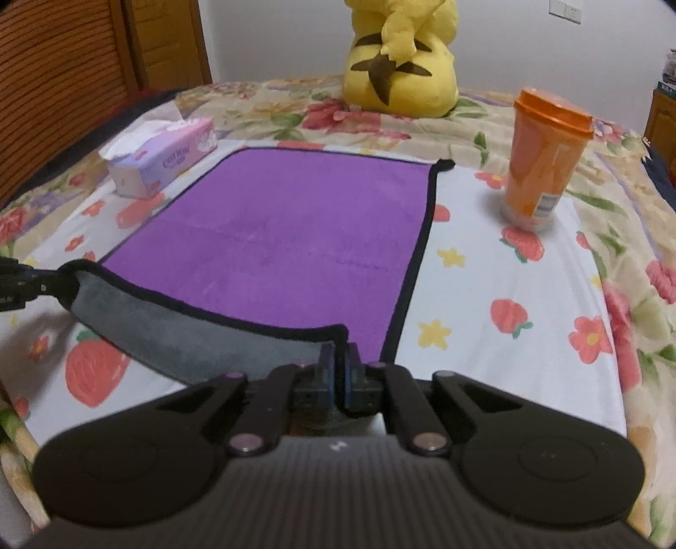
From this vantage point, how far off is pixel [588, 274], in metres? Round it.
0.23

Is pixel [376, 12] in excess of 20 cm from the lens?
yes

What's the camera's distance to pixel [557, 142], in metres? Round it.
0.20

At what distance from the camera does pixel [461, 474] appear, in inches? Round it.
2

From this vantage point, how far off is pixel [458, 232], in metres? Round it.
0.28

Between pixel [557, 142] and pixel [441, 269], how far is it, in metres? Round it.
0.15

